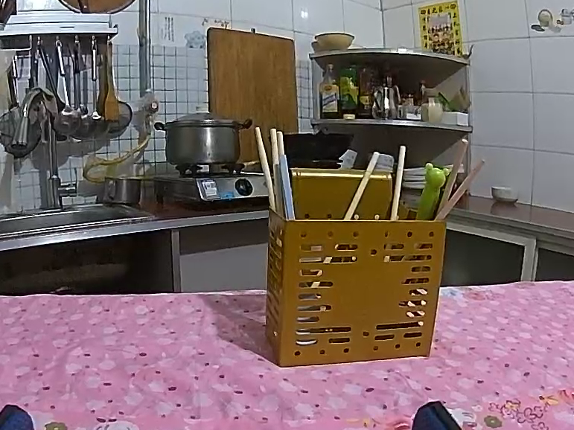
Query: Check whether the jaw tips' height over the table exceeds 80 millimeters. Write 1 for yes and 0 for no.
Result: 1
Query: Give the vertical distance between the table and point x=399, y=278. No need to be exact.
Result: 73 millimeters
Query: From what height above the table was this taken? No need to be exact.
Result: 189 millimeters
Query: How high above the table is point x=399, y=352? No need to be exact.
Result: 0 millimeters
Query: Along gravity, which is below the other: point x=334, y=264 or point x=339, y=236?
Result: Point x=334, y=264
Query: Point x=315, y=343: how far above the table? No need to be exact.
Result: 15 millimeters
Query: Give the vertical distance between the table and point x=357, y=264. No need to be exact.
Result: 87 millimeters
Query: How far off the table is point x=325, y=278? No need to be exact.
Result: 75 millimeters
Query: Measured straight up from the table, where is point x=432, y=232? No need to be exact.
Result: 115 millimeters
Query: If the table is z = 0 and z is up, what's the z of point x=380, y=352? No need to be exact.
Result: 0 millimeters
